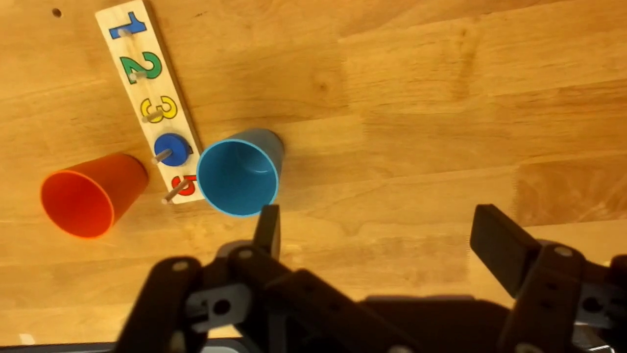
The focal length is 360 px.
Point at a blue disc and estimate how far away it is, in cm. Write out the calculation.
Location: (170, 141)
Edge pixels: (155, 141), (187, 157)
Size in pixels = √((187 − 155)² + (157 − 141)²) = 36 px
Real size ≈ 3.8 cm
Depth = focal length × real size / size in pixels = 360 × 3.8 / 36 = 38.0 cm
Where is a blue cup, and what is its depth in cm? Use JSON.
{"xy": [238, 172], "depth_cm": 40.3}
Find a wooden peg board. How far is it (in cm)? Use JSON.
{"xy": [127, 27], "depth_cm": 35.8}
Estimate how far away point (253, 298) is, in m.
0.105
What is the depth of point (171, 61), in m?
0.379
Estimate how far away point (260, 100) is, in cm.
38.5
